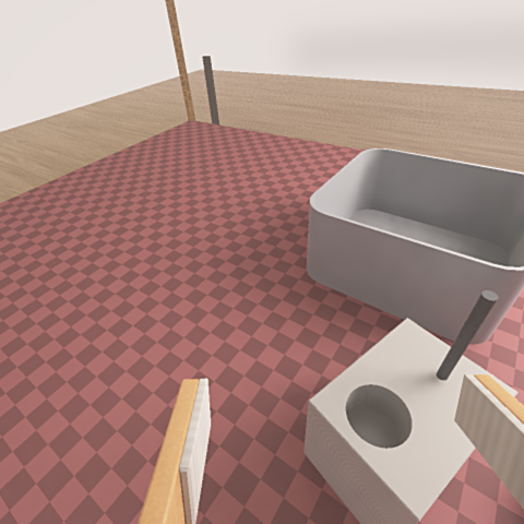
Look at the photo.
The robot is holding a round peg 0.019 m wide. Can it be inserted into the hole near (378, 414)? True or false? true
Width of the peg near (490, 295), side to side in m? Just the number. 0.006
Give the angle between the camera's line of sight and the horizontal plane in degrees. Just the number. 41
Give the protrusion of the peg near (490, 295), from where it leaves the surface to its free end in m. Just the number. 0.065
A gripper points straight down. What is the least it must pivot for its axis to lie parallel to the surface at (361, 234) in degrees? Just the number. 0
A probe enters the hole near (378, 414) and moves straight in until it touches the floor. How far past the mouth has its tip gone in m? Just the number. 0.027
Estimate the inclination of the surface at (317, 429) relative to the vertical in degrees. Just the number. 0
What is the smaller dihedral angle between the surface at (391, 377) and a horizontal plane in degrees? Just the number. 0
